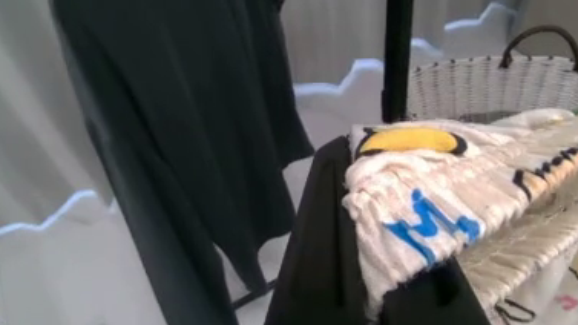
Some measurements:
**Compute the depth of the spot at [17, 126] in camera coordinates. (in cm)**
121.7 cm

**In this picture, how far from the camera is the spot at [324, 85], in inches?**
64.3 in

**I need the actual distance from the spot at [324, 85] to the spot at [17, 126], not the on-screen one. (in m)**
0.888 m

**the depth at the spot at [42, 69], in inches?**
45.4 in

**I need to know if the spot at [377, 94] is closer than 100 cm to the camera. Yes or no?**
No

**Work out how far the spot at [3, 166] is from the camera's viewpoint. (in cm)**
124.8 cm

